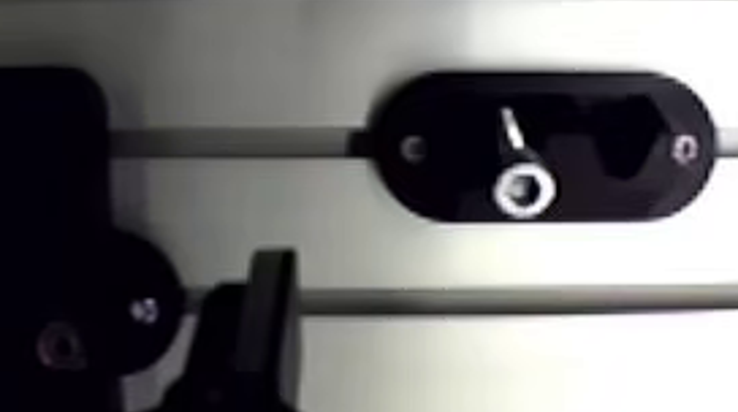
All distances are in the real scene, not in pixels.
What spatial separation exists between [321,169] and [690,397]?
0.468 ft

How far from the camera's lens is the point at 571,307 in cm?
33.0

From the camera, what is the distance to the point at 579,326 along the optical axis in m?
0.326

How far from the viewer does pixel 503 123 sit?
11.68 inches

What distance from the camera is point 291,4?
309mm

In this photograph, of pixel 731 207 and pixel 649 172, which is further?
pixel 731 207

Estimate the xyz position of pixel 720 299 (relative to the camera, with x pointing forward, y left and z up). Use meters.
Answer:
(0.330, -0.116, -0.032)

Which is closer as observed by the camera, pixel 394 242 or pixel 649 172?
pixel 649 172

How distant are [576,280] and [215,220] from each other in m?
0.114

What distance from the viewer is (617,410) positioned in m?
0.331

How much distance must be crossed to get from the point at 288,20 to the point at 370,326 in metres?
0.098

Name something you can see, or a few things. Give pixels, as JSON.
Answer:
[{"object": "black oval holder", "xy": [544, 145]}]

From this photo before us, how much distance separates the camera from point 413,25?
31.0 cm

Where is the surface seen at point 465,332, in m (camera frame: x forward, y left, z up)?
(0.327, -0.030, -0.040)

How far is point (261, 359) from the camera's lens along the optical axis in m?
0.134

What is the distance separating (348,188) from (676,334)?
11.6cm

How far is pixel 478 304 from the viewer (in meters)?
0.331
